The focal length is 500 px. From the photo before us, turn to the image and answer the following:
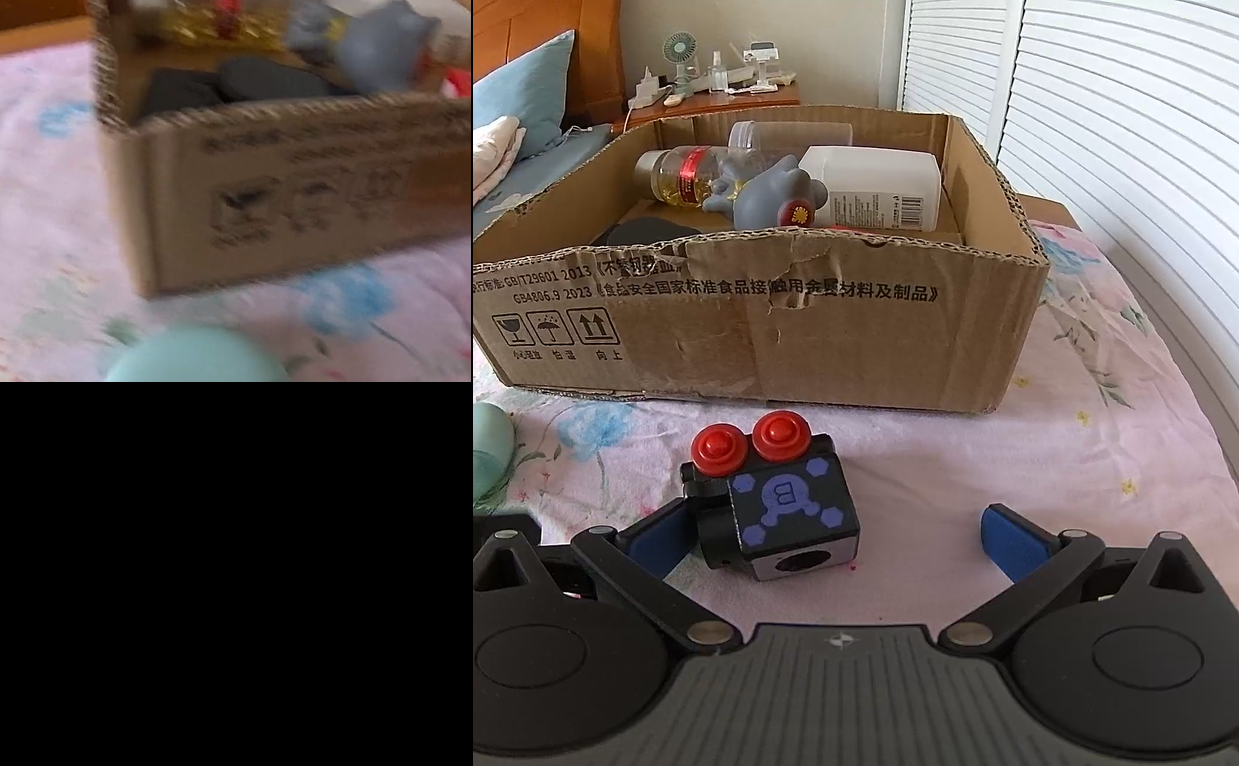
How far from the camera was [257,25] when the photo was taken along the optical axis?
0.274 m

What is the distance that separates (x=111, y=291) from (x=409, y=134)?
11.8cm

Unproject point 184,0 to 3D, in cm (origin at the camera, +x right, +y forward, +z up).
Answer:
(-2.9, 26.5, 10.7)

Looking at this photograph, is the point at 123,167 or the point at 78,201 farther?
the point at 78,201

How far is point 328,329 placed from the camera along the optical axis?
0.171 m

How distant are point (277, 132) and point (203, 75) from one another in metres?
0.112

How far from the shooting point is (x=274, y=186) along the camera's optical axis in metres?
0.153

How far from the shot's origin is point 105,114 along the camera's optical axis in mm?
132

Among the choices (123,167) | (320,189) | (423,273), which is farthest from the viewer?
(423,273)

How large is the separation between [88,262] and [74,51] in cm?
18.2

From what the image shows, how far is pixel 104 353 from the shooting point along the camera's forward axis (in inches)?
6.22

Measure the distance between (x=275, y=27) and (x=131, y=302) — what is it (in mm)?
178

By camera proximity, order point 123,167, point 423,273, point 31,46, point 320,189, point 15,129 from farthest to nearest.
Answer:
1. point 31,46
2. point 15,129
3. point 423,273
4. point 320,189
5. point 123,167

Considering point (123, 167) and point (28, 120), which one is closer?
point (123, 167)

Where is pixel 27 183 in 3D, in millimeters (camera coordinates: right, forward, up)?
(-96, 221, 6)

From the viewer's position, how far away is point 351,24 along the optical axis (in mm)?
242

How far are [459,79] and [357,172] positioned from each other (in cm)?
11.8

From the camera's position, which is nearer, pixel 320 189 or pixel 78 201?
pixel 320 189

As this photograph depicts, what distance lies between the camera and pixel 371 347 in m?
0.167

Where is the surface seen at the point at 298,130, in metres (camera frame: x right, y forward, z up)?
(0.017, 0.140, 0.017)

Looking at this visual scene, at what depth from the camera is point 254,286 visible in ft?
0.599

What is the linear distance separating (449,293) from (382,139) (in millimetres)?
77

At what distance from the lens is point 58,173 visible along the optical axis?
22.7 centimetres
